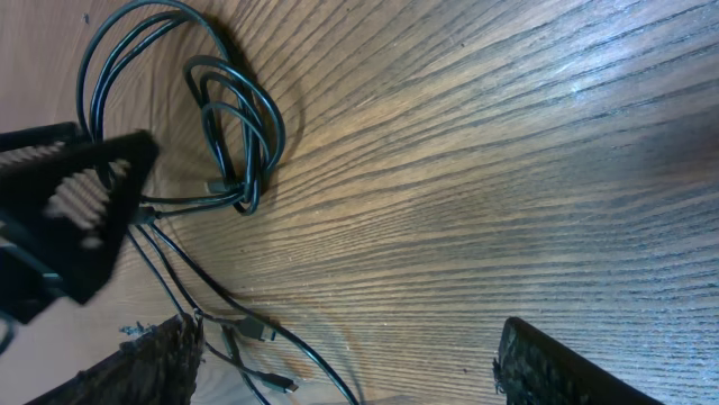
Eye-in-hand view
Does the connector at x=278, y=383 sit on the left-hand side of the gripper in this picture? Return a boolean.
True

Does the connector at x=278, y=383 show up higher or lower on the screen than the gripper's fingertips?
Lower.

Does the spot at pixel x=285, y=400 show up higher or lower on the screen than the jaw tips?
Lower.

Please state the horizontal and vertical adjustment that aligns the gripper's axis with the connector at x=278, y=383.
Left 6.5cm / down 18.8cm.

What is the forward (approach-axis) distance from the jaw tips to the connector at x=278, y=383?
Roughly 13.7cm.

